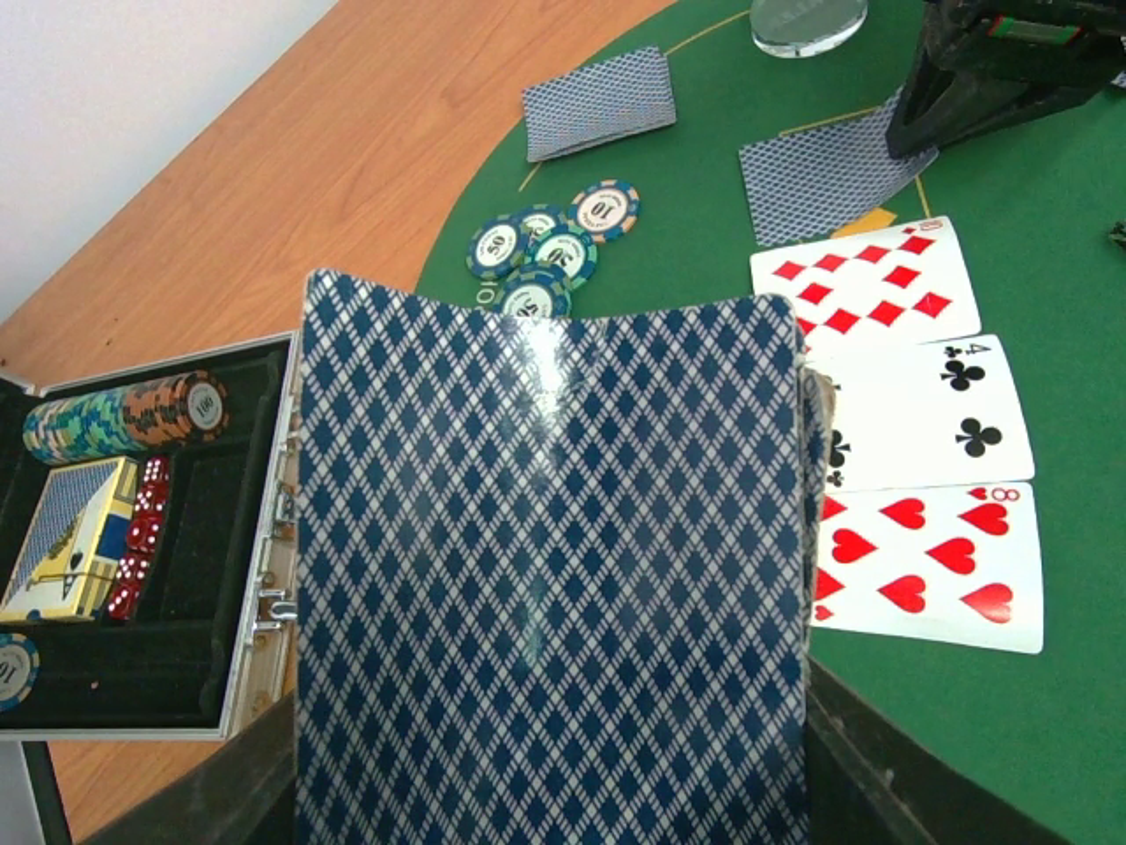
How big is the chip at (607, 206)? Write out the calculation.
Physical span ≈ 3.4 cm
Opposite edges: (588, 229), (628, 183)
Span in the image = √((628 - 588)² + (229 - 183)²) = 61 px
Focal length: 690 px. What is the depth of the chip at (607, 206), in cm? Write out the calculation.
Depth = focal length × physical span / span in the image = 690 × 3.4 / 61 = 38.5 cm
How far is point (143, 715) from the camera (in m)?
0.322
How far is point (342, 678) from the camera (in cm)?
6.8
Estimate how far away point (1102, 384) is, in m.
0.251
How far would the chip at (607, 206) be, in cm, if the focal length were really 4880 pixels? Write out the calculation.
Depth = focal length × physical span / span in the image = 4880 × 3.4 / 61 = 272.0 cm
